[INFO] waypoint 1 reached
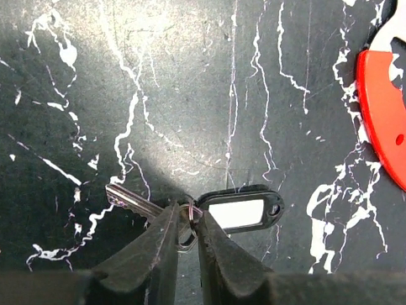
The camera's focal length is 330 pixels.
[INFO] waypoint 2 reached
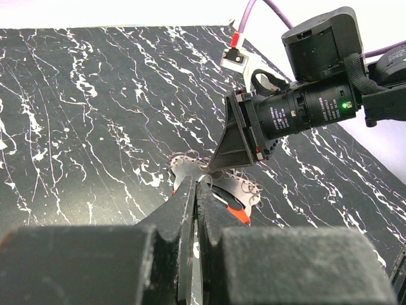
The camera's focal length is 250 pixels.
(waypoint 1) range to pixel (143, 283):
6 centimetres
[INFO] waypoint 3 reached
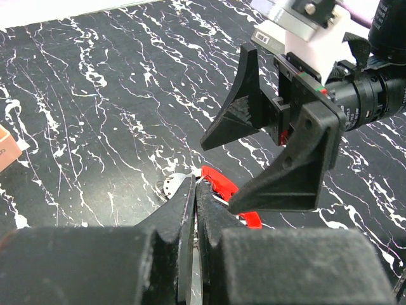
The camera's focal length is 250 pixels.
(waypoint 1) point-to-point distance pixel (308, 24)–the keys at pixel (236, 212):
10 centimetres
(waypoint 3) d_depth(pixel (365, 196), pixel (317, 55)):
23 centimetres
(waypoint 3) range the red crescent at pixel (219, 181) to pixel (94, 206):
17 centimetres
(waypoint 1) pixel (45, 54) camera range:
12 centimetres
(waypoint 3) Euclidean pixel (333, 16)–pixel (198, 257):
27 centimetres
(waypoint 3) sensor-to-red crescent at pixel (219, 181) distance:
36 centimetres
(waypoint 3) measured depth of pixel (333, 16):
16 centimetres
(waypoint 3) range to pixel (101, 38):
48 centimetres
